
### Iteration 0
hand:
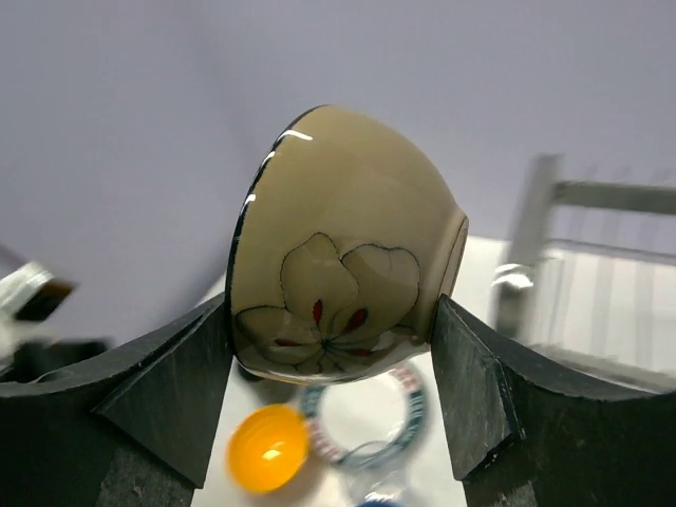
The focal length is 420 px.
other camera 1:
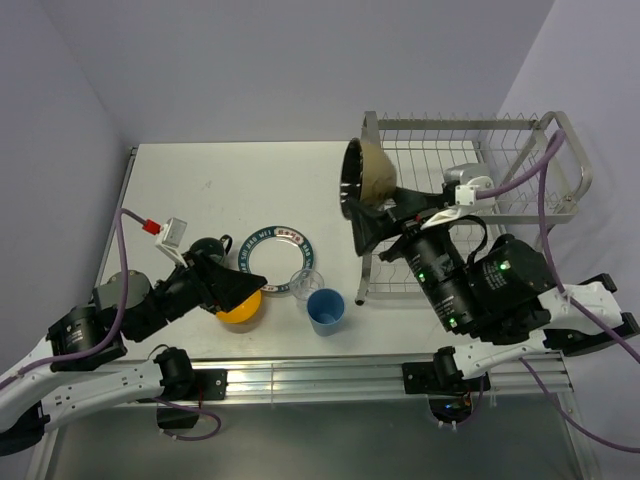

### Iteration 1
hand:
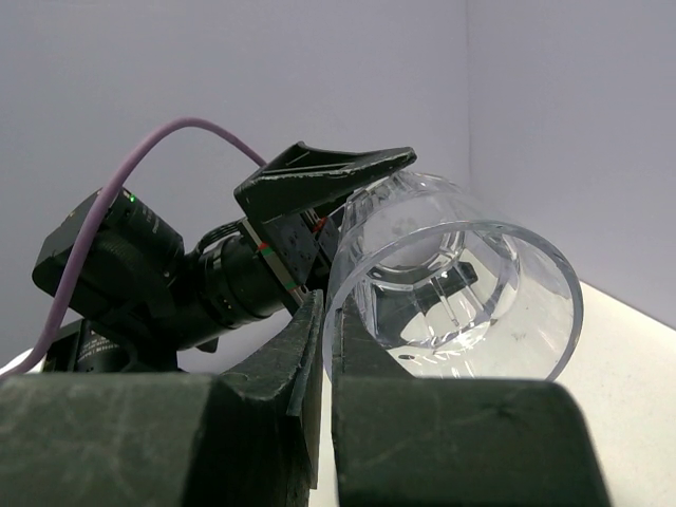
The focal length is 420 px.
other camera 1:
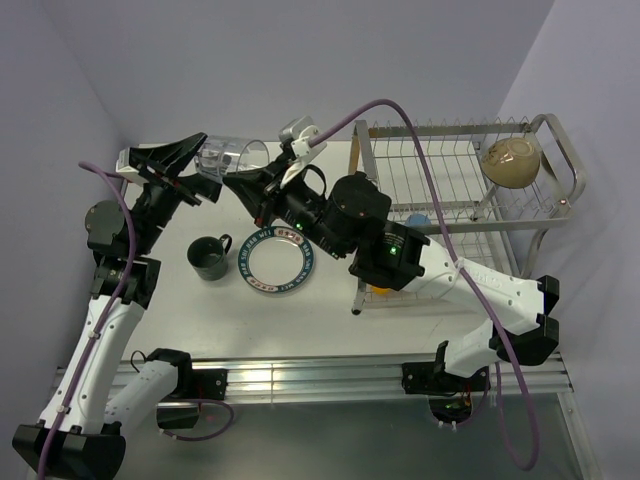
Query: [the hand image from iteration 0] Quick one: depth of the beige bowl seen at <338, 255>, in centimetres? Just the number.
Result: 11.9
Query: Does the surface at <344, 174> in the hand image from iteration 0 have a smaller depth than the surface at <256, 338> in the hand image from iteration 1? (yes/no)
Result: Yes
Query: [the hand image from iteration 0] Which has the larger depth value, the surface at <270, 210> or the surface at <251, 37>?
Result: surface at <251, 37>
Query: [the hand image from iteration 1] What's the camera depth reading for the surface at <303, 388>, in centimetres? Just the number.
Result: 6.9
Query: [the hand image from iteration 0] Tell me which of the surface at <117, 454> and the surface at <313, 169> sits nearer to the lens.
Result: surface at <117, 454>
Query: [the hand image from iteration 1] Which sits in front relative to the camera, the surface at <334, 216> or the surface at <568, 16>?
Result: surface at <334, 216>
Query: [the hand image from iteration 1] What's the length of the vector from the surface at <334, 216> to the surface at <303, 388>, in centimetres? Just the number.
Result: 24.8
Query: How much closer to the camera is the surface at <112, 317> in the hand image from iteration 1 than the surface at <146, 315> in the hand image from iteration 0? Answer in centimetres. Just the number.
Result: 61.9
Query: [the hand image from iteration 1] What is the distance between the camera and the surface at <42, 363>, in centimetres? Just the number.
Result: 27.0
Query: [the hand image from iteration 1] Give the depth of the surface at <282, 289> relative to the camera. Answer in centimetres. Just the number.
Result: 23.3
